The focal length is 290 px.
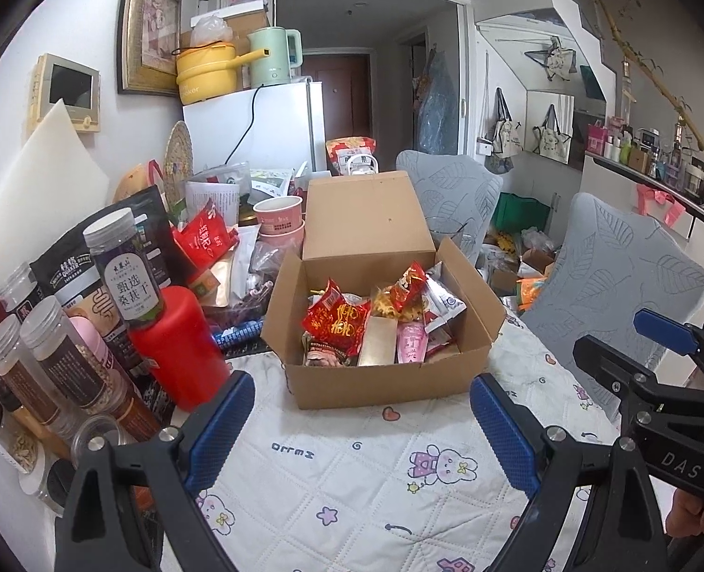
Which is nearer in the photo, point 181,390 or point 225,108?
point 181,390

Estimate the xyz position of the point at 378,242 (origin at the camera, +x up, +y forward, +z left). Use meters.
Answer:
(0.074, 0.492, -0.046)

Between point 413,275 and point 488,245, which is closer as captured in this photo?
point 413,275

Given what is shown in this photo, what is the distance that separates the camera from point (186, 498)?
4.6 cm

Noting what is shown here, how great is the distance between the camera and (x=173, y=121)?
2.643ft

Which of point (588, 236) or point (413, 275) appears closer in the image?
point (413, 275)

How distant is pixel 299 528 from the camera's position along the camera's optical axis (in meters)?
0.206

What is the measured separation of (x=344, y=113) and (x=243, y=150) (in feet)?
10.083

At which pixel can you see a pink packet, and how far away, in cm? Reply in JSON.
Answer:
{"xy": [410, 346], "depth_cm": 38.3}

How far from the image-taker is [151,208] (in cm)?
32.1

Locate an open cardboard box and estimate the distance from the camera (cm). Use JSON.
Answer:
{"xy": [389, 388], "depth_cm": 30.7}

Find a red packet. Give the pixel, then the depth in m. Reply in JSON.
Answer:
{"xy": [337, 322], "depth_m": 0.391}

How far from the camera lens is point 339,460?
274 mm

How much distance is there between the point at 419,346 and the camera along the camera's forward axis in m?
0.380

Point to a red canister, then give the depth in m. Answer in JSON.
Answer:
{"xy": [178, 346], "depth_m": 0.271}

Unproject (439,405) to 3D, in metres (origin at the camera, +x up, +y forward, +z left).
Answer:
(-0.149, 0.325, -0.109)

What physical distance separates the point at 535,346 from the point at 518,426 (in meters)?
0.397

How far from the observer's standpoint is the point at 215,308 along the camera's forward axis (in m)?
0.428

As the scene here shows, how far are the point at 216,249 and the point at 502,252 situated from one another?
197.7 centimetres

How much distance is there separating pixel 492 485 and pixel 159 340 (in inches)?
15.23

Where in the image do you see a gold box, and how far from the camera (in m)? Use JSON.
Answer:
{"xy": [377, 348], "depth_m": 0.364}

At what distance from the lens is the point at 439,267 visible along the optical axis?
44.6cm
